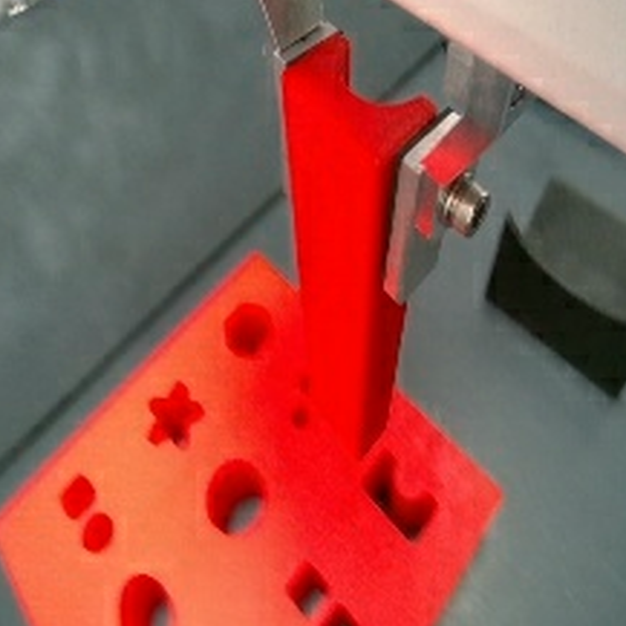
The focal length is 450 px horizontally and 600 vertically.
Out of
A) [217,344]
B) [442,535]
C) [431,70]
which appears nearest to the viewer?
[442,535]

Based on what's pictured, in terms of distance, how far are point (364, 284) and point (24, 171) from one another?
0.338 meters

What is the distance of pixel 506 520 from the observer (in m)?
0.312

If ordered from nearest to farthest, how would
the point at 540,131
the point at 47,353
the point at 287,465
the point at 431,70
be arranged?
the point at 287,465 < the point at 47,353 < the point at 540,131 < the point at 431,70

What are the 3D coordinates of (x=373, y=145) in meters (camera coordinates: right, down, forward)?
(0.016, -0.032, 0.116)

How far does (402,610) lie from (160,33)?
399 millimetres

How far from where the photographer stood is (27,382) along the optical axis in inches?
14.51

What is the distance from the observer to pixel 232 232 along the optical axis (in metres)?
0.446

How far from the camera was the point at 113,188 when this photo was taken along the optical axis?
39.5 centimetres

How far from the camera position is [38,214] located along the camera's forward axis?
36.9 centimetres

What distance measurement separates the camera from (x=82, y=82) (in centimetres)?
38.1

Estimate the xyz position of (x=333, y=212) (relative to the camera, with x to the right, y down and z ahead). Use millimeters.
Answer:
(6, -24, 141)

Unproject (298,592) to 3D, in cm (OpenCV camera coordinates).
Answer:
(-0.9, 13.0, 27.9)

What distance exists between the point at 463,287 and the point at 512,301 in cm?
4.4

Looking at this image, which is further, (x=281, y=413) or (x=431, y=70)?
(x=431, y=70)

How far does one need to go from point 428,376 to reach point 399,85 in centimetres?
30.2

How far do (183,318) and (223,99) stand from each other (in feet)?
0.535

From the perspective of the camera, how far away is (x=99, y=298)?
0.392m

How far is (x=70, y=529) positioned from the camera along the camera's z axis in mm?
285

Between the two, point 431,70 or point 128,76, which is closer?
point 128,76

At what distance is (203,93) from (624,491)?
0.427m

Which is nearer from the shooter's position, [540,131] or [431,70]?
[540,131]

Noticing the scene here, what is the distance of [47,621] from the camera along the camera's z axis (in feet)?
0.858
